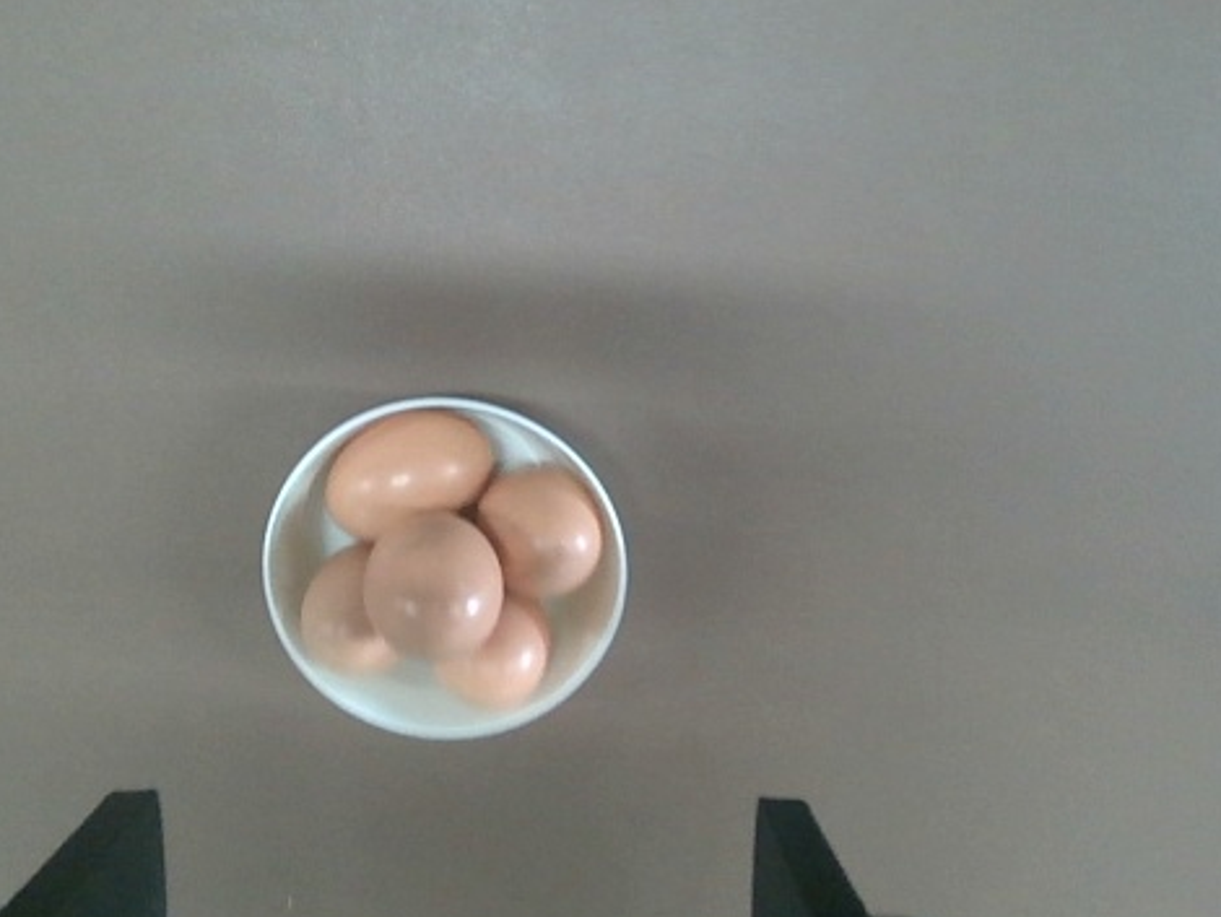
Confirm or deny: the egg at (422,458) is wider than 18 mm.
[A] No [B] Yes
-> [B] Yes
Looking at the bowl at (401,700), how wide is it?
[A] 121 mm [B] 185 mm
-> [A] 121 mm
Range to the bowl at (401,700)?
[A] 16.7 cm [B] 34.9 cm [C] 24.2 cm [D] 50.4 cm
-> [B] 34.9 cm
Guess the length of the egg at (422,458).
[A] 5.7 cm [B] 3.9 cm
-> [A] 5.7 cm
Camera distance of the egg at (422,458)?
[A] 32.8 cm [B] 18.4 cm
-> [A] 32.8 cm
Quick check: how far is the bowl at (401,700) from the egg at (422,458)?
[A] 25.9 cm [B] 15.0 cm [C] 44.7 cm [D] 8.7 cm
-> [D] 8.7 cm
